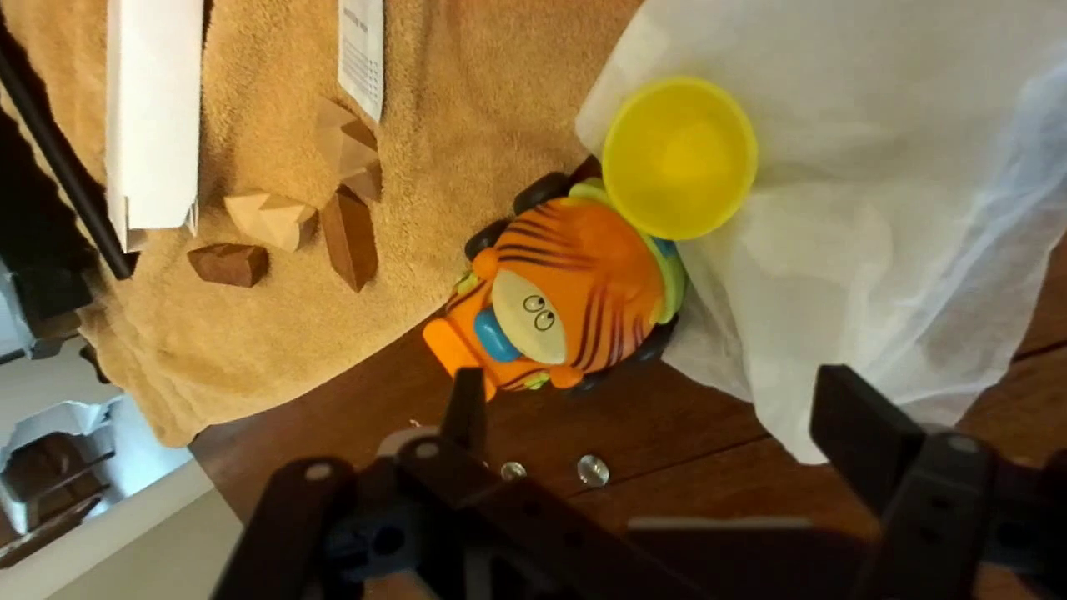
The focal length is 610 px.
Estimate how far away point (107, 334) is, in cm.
68.0
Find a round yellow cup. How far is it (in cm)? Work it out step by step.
Position in the image: (678, 159)
Opposite edges: (622, 215), (735, 102)
Size in the image = √((735 − 622)² + (215 − 102)²) = 160 px
Actual size ≈ 5.8 cm
Distance from the camera = focal length × actual size / size in the image = 610 × 5.8 / 160 = 22.1 cm
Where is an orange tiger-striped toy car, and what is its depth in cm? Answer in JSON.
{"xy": [575, 287], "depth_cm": 25.2}
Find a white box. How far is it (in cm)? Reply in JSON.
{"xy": [154, 117], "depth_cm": 37.1}
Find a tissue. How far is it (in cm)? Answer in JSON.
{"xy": [866, 208], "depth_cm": 22.4}
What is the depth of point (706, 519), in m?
0.339
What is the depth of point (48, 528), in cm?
292.1
